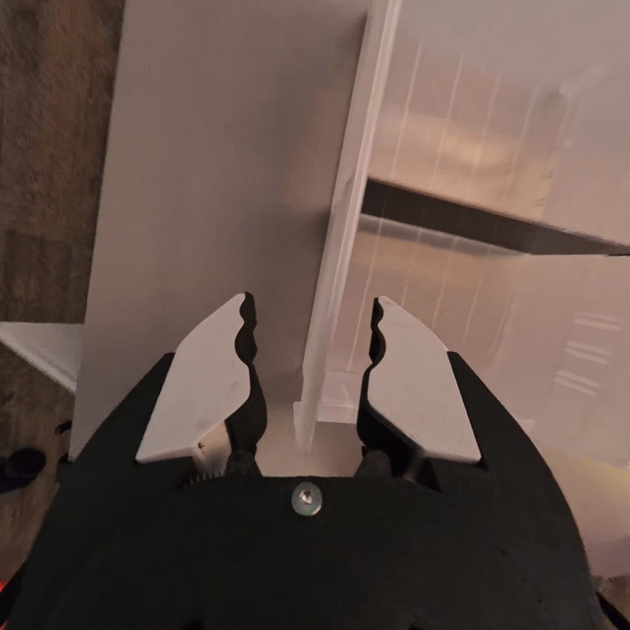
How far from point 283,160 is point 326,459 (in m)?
0.255

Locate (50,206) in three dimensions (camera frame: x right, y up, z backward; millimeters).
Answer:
(-760, 312, -760)

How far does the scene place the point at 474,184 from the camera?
0.217 meters

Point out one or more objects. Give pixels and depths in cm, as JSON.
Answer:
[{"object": "dark wood floor", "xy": [44, 153], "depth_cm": 73.3}, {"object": "dark strip", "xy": [477, 221], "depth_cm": 18.5}]

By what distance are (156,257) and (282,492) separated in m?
0.190

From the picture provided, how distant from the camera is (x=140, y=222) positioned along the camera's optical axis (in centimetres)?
18.3

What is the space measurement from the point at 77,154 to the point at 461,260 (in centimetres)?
103.3

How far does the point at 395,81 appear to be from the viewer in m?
0.192

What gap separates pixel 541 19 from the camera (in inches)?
7.90

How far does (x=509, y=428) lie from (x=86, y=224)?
3.484ft

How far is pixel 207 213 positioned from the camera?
0.189m

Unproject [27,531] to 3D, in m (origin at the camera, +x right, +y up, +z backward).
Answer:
(-0.997, -0.750, -0.917)

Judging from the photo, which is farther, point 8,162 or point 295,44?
point 8,162

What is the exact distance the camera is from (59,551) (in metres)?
0.047

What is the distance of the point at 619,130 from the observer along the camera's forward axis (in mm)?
229

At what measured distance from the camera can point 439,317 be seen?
0.773 ft

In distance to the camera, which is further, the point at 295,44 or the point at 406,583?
the point at 295,44

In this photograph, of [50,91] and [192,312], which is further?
[50,91]
